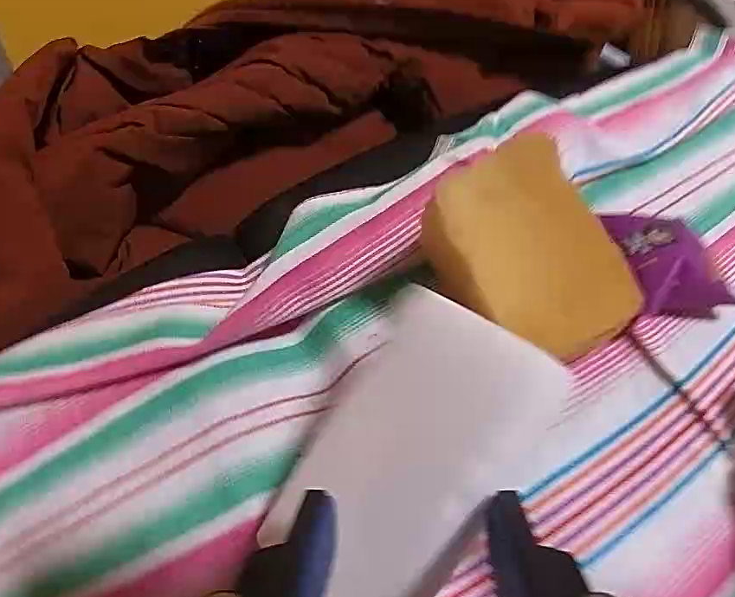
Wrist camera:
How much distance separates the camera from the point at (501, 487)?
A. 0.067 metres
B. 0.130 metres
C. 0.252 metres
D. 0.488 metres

B.

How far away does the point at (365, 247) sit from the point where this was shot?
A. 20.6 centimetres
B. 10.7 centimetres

A.

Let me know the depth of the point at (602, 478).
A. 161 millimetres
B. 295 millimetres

A.

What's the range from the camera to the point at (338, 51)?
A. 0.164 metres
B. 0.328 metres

B.

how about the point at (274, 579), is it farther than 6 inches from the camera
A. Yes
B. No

B.

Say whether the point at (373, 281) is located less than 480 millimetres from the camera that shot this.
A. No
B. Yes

B.

